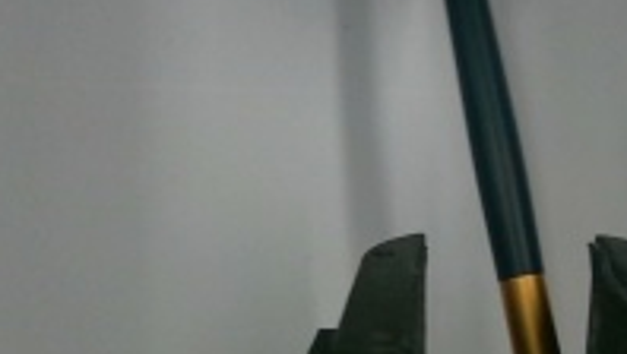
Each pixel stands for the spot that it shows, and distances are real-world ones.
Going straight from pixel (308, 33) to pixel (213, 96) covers 1 inch.
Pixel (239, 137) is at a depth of 6 inches.
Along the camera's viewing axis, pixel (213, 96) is 6 inches out.
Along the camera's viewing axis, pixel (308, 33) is 6 inches out.
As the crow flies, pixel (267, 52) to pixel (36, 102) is 2 inches.
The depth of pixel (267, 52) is 6 inches.
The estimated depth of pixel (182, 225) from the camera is 6 inches.
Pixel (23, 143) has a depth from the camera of 6 inches.
